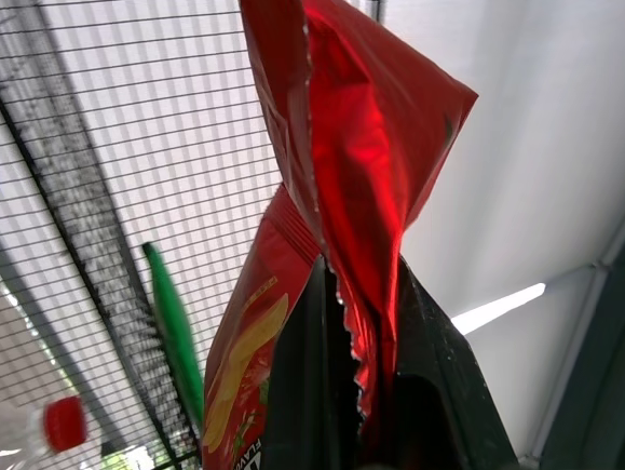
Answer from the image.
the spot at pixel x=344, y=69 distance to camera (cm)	6.8
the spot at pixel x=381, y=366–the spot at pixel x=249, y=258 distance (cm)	9.3
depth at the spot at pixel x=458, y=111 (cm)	7.5
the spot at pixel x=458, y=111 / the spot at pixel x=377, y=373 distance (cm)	4.7
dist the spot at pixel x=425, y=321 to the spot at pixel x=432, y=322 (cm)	0.2
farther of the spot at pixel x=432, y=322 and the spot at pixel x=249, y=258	spot at pixel x=249, y=258
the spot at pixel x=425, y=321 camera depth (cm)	6.8
